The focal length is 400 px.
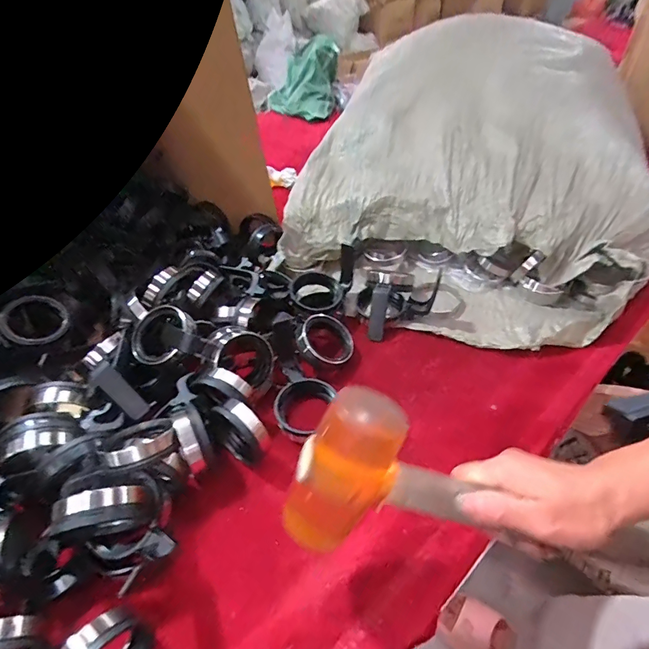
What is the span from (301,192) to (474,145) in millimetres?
331

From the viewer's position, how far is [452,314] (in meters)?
0.56

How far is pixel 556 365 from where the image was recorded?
0.48m

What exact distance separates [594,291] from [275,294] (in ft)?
1.45

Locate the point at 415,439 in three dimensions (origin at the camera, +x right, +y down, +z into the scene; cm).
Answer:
(10.2, 12.9, 44.8)

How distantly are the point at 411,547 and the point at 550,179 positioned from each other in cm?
58.3

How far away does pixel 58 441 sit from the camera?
37.4 cm

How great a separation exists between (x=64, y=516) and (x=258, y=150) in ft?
1.72

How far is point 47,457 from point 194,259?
1.048 feet

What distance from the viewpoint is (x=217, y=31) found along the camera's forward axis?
19.77 inches

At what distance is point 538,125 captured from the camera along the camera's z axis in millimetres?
690

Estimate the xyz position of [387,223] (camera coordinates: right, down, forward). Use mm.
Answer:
(104, -167, 659)

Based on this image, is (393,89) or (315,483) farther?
(393,89)

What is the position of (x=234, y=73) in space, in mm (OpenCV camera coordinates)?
(-120, -338, 537)

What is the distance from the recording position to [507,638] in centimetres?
82.0

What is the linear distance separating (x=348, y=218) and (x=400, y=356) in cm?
27.9

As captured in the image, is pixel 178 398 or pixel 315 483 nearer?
pixel 315 483

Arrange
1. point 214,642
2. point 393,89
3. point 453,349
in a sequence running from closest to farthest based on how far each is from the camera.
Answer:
point 214,642, point 453,349, point 393,89

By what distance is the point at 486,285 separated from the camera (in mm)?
616

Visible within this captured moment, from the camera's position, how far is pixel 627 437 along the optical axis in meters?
0.31

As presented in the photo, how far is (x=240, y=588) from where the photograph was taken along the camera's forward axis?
13.23 inches

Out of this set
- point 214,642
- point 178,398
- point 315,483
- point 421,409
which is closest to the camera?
point 315,483

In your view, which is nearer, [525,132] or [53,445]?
[53,445]
